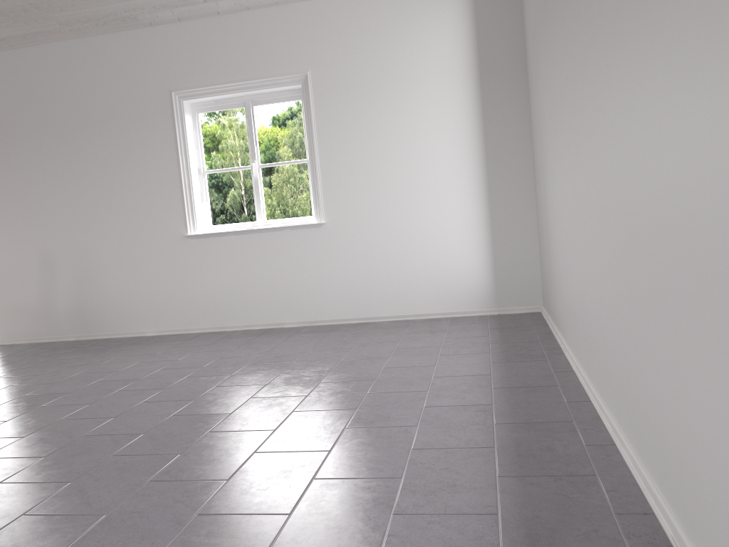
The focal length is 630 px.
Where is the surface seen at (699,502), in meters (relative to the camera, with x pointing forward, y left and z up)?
(1.36, -0.72, -0.49)

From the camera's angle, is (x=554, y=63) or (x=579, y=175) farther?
(x=554, y=63)

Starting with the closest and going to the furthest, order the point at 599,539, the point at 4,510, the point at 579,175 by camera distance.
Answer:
1. the point at 599,539
2. the point at 4,510
3. the point at 579,175

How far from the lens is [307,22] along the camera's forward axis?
201 inches

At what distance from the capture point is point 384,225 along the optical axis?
5.15 metres

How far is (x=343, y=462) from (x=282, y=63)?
151 inches

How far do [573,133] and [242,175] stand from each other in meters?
3.45

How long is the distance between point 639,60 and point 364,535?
56.0 inches

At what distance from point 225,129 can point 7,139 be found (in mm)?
2011

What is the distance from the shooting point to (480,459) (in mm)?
2163

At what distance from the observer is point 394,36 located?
499 centimetres

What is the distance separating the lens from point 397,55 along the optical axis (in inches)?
197

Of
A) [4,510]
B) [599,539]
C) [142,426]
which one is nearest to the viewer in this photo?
[599,539]

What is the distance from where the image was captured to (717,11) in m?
1.06

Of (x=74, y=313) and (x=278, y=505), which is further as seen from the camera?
(x=74, y=313)

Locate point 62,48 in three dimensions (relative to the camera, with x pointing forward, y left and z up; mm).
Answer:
(5516, 2640, 1962)

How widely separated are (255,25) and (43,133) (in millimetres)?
2161

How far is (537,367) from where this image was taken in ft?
10.8

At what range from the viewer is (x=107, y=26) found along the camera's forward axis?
211 inches

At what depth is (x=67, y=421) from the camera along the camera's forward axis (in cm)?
311

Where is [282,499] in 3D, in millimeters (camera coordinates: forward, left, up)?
(1986, 259, -711)

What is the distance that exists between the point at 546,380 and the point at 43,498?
2.18 metres

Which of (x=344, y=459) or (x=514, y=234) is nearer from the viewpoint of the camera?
(x=344, y=459)
